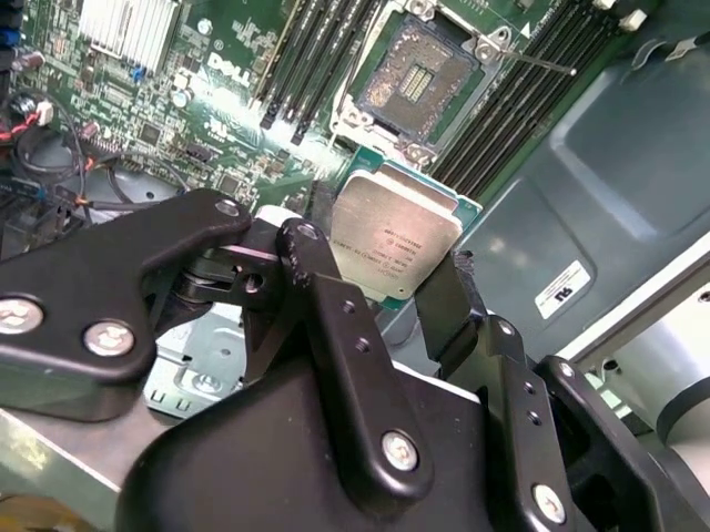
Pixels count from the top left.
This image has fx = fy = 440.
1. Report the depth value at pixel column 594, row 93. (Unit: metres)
Around 0.262 m
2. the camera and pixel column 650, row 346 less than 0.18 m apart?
Nope
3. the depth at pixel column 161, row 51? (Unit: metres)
Around 0.247 m
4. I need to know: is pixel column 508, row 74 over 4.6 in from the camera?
Yep
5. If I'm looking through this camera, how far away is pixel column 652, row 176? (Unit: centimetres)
Around 19.9 cm
